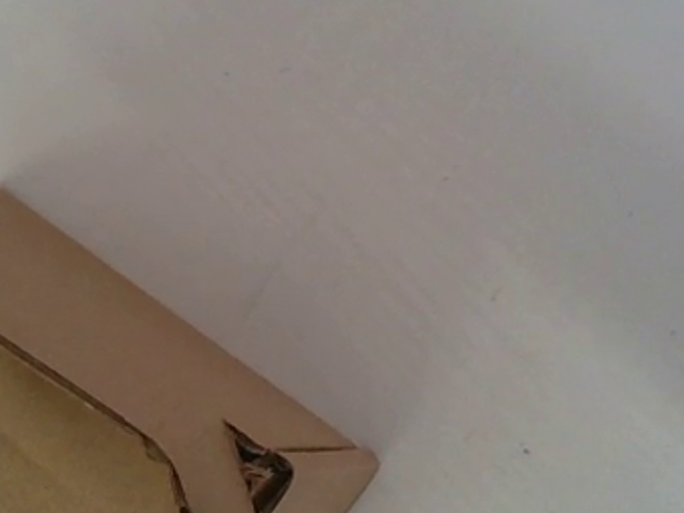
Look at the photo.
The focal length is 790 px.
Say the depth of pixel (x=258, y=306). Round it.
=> 0.22 m
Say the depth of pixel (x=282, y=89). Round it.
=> 0.24 m
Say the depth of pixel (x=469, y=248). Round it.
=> 0.22 m
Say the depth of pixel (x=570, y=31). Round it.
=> 0.22 m
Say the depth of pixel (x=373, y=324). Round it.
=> 0.22 m
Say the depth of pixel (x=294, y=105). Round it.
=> 0.23 m
